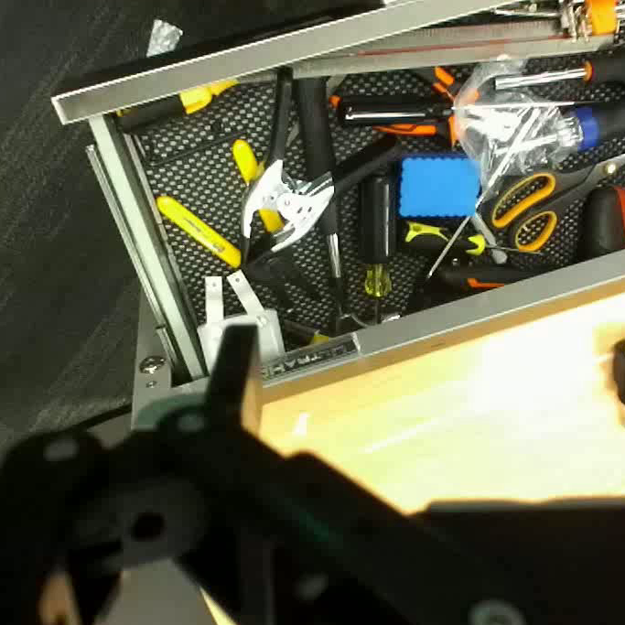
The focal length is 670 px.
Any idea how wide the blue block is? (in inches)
2.7 inches
